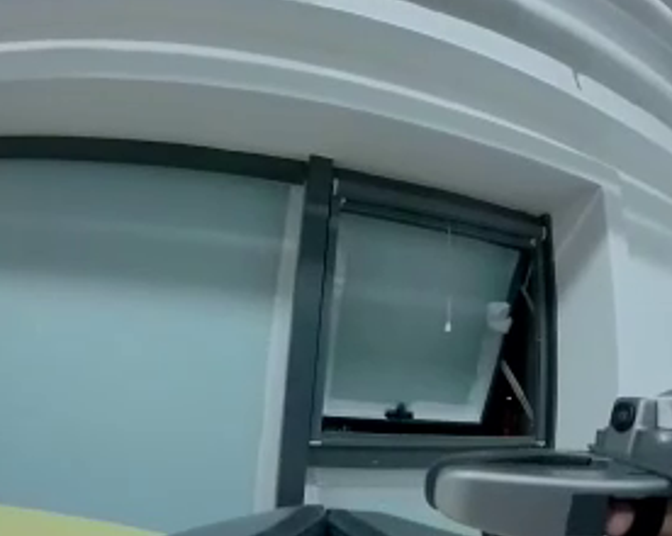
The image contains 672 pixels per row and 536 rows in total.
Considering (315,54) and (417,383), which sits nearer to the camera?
(315,54)

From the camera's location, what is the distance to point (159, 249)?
1106 mm

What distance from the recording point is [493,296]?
143.7 cm

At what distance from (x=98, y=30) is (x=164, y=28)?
0.202 meters

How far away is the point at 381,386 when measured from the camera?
1.336 m

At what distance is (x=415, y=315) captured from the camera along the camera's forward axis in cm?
136.9

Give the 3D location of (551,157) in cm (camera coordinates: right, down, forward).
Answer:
(67.3, -36.8, 108.0)

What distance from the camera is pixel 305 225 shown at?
111.3 centimetres

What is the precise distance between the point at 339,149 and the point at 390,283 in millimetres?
509

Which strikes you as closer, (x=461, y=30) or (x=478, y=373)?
(x=461, y=30)

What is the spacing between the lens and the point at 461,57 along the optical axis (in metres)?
1.001

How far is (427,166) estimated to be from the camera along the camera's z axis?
3.882 ft

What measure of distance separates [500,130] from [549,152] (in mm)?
186

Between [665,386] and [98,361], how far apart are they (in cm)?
189.3

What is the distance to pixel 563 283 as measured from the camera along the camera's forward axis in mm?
1219

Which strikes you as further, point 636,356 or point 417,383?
point 417,383

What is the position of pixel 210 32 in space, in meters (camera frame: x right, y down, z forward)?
(-0.342, -0.674, 0.953)

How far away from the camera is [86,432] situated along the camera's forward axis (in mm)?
897

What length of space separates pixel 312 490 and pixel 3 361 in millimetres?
1066

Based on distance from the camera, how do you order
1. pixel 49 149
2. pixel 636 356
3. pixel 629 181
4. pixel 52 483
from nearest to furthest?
pixel 52 483 → pixel 636 356 → pixel 49 149 → pixel 629 181

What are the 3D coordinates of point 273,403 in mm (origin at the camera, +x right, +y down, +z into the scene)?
(-184, 396, 1020)

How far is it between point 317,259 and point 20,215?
103.1cm

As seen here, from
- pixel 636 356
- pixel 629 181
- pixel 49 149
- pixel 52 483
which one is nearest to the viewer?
pixel 52 483
